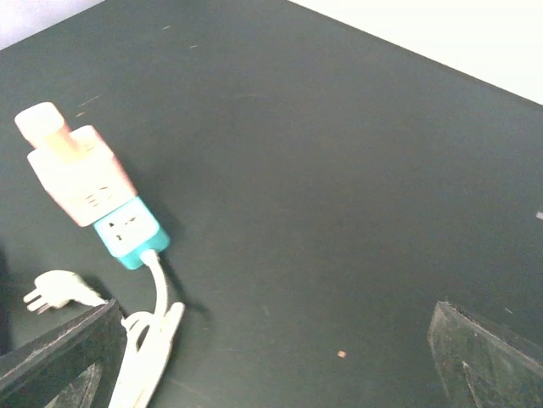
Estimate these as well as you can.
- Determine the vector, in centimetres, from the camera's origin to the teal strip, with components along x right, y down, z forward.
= (-12.7, 2.8, 30.4)
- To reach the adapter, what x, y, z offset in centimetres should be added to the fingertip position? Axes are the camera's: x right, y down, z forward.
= (-16.6, -5.9, 18.6)
